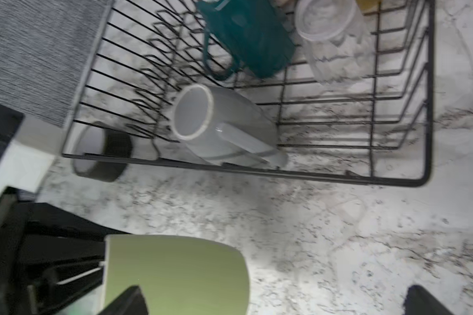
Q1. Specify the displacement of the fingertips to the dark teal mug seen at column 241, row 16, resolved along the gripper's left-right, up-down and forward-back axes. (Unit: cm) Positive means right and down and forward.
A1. [-3.5, -7.5, 23.6]

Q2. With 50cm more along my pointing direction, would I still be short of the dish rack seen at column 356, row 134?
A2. no

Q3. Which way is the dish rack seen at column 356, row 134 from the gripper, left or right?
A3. right

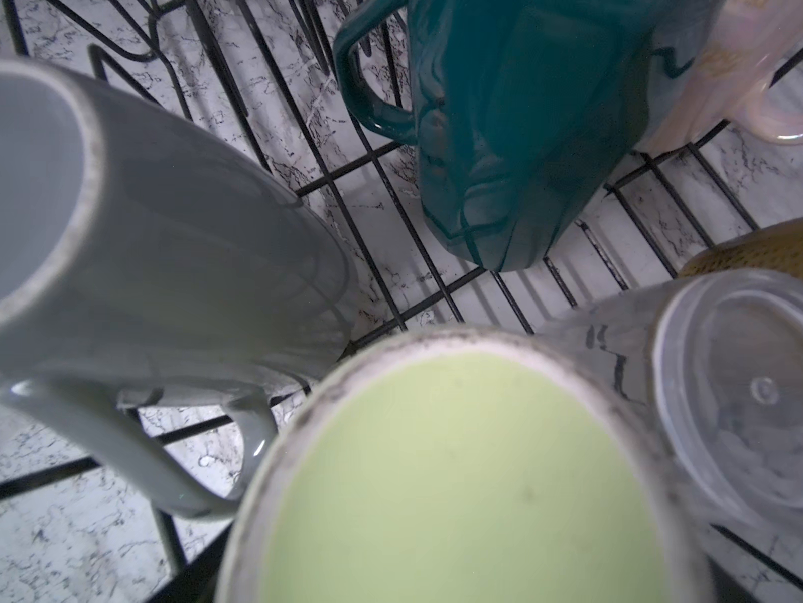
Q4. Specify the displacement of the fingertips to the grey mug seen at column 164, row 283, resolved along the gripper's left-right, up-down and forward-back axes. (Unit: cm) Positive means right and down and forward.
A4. [-6.1, -5.8, 0.1]

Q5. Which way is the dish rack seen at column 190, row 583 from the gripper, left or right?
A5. left

